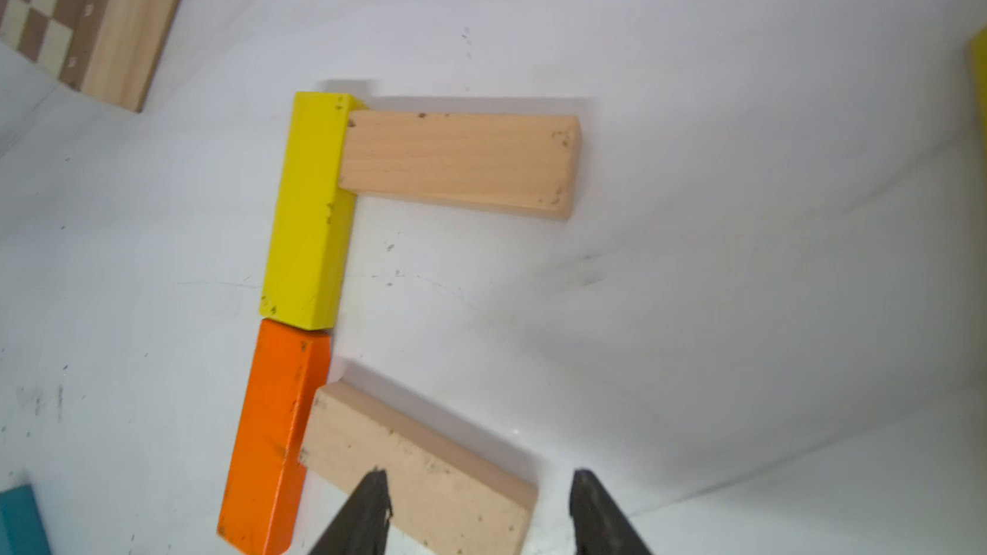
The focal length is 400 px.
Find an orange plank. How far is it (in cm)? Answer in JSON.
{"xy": [294, 353], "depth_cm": 15.3}
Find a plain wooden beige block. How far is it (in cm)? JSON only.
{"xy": [463, 506], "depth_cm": 12.6}
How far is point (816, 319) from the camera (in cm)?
10.9
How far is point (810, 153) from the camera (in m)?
0.11
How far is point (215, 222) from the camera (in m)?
0.19
